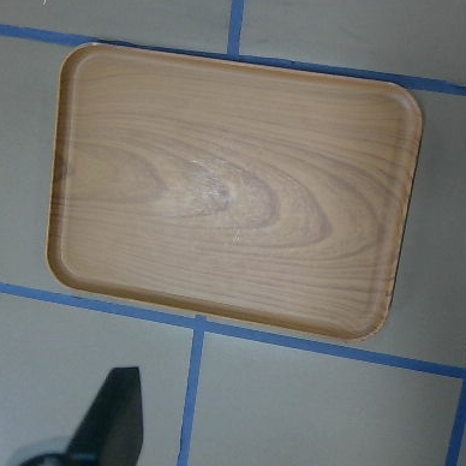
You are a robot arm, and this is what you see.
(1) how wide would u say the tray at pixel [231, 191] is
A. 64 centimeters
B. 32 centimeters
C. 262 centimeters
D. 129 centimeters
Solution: B
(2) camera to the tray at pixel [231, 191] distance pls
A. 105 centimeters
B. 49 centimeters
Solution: B
